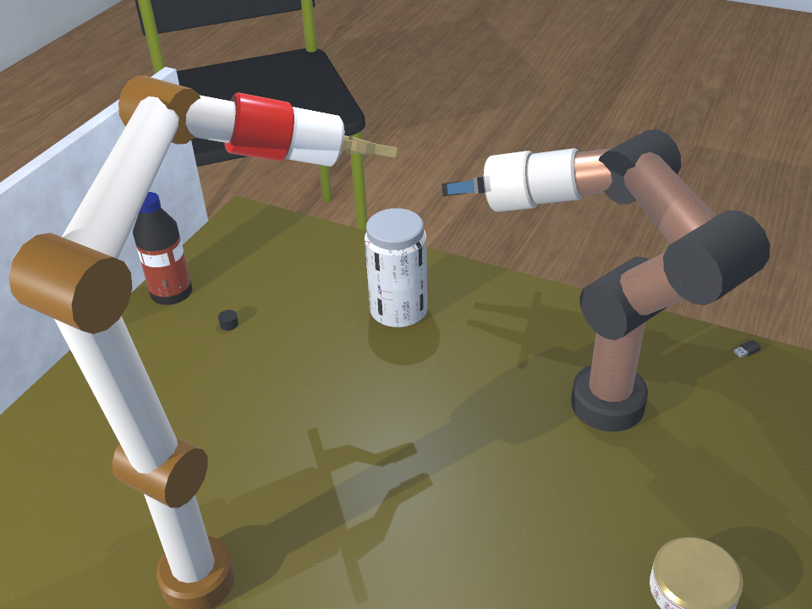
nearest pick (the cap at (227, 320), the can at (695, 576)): The can.
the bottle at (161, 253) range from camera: 121.8 cm.
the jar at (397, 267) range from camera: 115.1 cm.
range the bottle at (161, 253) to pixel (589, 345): 57.8 cm.
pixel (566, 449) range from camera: 105.9 cm.
